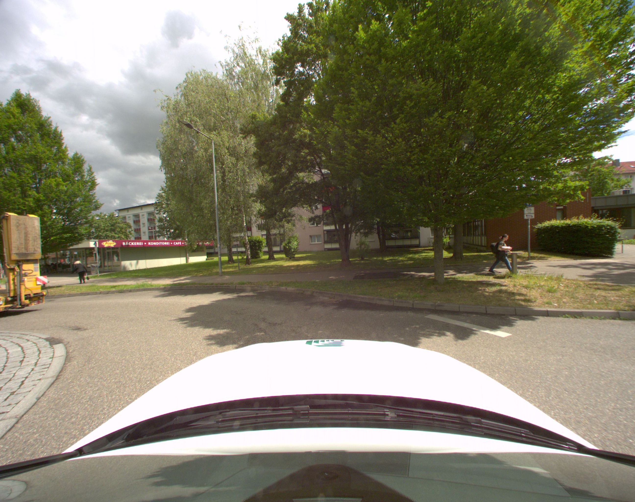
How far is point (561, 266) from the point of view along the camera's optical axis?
9.38 meters

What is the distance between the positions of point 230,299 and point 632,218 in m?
27.0

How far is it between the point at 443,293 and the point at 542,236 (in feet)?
43.1

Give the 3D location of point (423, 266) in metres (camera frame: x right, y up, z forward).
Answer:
(5.09, -0.84, 11.89)

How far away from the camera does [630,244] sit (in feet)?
46.5

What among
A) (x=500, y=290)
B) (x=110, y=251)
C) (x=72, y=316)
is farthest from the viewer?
(x=110, y=251)

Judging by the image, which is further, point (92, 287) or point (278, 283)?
point (92, 287)

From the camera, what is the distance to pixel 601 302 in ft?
15.7

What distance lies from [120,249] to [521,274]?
33515 mm

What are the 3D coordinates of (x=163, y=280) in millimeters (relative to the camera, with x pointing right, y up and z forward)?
(-9826, -1892, 14766)

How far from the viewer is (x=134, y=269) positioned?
26897 mm

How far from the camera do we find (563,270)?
8.69 metres

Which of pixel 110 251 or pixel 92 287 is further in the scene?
pixel 110 251

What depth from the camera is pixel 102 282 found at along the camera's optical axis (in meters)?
16.1

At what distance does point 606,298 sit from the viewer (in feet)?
16.8

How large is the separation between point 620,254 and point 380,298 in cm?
1306

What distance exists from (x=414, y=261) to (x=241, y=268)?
1276cm

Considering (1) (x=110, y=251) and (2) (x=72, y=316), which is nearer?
(2) (x=72, y=316)

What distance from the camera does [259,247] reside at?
29.9 m

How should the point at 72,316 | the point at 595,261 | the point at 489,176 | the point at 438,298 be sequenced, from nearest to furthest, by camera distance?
the point at 489,176 < the point at 438,298 < the point at 72,316 < the point at 595,261

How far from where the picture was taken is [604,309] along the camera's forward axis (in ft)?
14.6

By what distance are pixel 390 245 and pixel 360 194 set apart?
2466cm

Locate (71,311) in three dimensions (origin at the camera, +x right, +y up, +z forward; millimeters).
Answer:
(-8464, -2056, 8045)
